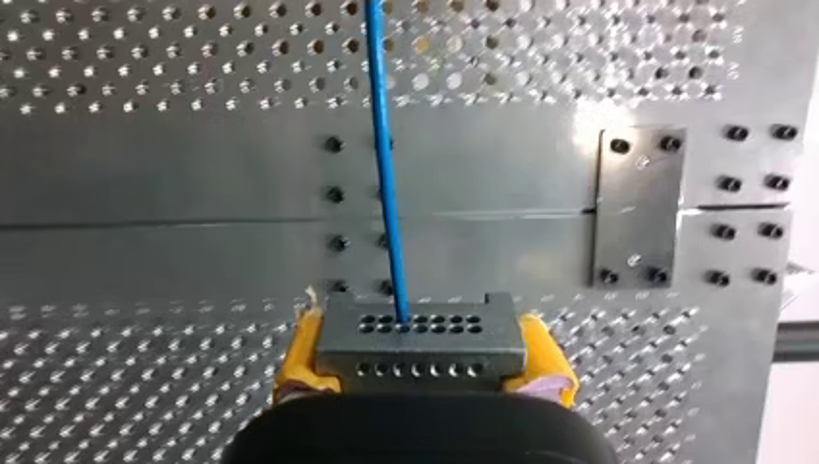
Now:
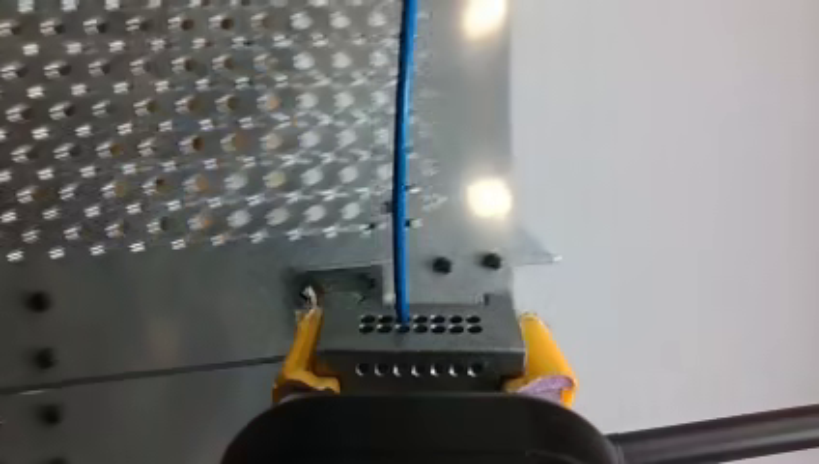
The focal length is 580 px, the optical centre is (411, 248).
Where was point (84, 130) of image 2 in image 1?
out of view
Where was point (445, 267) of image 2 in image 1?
[739, 142]
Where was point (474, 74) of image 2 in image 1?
out of view
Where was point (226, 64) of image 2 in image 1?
out of view
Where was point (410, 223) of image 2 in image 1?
[712, 91]
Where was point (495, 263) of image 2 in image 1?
[787, 136]
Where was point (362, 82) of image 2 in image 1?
out of view
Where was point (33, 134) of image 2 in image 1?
out of view
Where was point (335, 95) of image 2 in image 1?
out of view
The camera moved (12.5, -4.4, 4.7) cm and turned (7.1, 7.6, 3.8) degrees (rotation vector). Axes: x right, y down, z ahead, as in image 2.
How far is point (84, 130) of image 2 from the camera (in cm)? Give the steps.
In image 1: out of view, so can't triangulate
Depth: about 29.7 cm
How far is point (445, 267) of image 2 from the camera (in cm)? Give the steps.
In image 1: (739, 142)
Lens distortion: small
With the camera's turn undone = (739, 142) rotated by (-7.1, -7.6, -3.8) degrees = (635, 202)
Disparity in x = 635 - 445 = 190 px
Pixels from centre = 635 - 411 = 224 px
Depth = (focal length * move right - pixels from centre * move ahead) / disparity = (580 * 12.5 - 224 * 4.7) / 190 = (7250 - 1052.8) / 190 = 6197.2 / 190 = 32.6 cm
